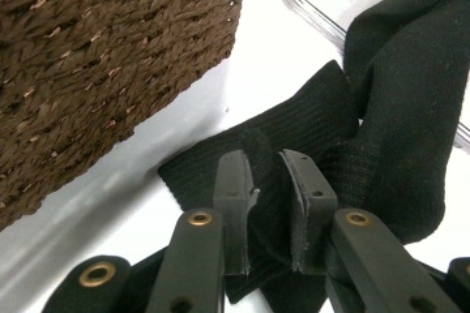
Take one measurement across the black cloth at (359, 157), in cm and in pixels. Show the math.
Physical size ≈ 9.5 cm
Endpoints: (304, 85), (421, 238)
Apparent size = sqrt((421 - 304)^2 + (238 - 85)^2) = 193 px
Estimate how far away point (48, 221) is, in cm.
12.9
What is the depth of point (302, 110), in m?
0.151
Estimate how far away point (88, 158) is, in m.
0.127
